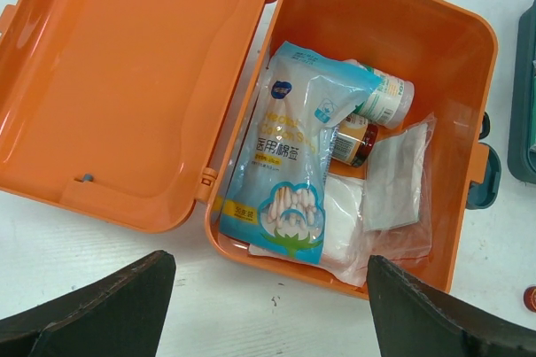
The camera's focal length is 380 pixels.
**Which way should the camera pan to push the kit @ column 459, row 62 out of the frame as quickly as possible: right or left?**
left

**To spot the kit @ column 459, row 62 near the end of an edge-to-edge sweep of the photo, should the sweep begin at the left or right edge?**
left

